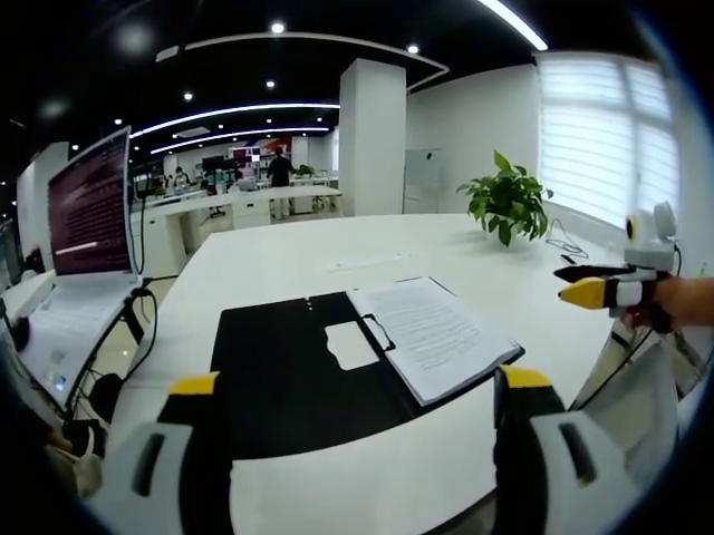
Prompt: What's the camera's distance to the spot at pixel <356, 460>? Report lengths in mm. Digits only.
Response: 182

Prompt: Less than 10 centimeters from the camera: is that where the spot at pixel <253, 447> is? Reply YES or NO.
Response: NO

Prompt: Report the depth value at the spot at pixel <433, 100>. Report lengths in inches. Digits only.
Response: 117

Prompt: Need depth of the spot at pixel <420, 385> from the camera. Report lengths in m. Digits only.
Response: 0.27

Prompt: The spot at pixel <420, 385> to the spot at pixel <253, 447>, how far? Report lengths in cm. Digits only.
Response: 22

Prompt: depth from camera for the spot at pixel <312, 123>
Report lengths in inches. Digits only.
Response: 238

